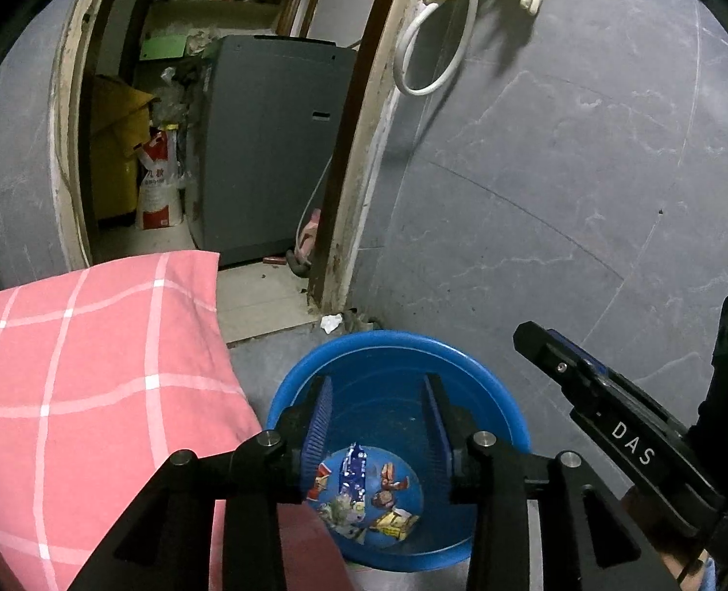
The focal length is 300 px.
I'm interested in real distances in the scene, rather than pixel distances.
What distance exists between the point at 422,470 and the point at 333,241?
64.5cm

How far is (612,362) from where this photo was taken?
0.399 meters

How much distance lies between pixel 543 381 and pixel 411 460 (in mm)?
326

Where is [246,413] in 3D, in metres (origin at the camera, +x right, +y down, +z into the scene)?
(-0.073, 0.072, 0.163)

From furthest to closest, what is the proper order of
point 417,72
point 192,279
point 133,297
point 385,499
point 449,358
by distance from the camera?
point 417,72 → point 385,499 → point 449,358 → point 192,279 → point 133,297

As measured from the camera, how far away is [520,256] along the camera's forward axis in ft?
1.790

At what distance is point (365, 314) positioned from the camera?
1.027 meters

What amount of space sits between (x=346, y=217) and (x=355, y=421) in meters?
0.555

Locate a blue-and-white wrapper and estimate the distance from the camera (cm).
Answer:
(352,468), 45.4 cm

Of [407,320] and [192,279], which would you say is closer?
[192,279]

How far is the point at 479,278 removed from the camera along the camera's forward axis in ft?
2.101

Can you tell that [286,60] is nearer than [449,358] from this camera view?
No

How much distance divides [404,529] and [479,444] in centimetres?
43.7

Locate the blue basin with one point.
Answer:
[492,391]

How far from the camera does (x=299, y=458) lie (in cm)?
7.2

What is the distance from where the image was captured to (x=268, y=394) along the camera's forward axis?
71.6cm

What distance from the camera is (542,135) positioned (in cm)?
43.9

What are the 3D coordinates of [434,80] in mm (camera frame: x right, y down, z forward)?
(171, -549, 599)

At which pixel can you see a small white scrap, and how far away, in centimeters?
[329,321], 94.9 centimeters

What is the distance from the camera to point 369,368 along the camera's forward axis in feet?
1.222

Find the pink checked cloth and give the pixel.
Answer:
(90, 366)
